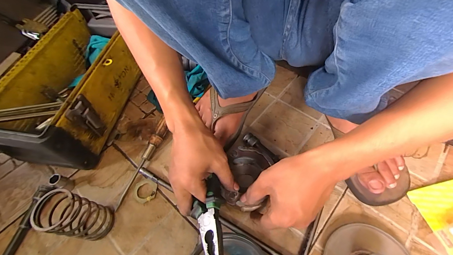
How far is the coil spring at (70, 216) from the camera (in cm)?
30.6
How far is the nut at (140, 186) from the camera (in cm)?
37.3
